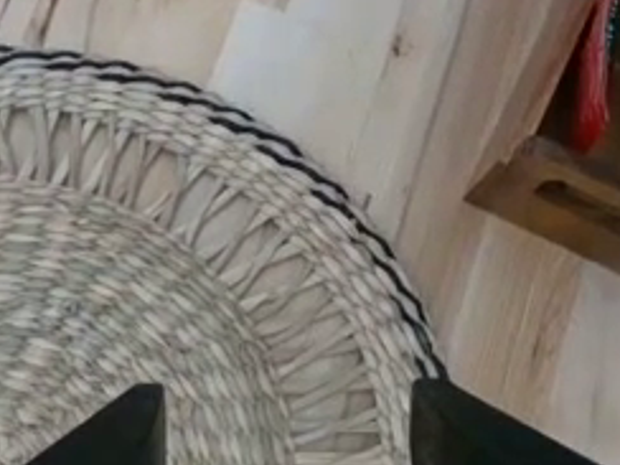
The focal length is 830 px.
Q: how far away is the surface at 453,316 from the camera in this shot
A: 33.7 centimeters
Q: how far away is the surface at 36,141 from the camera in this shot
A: 33.6 centimeters
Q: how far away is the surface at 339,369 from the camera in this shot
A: 32.4 centimeters
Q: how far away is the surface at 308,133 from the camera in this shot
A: 35.4 centimeters
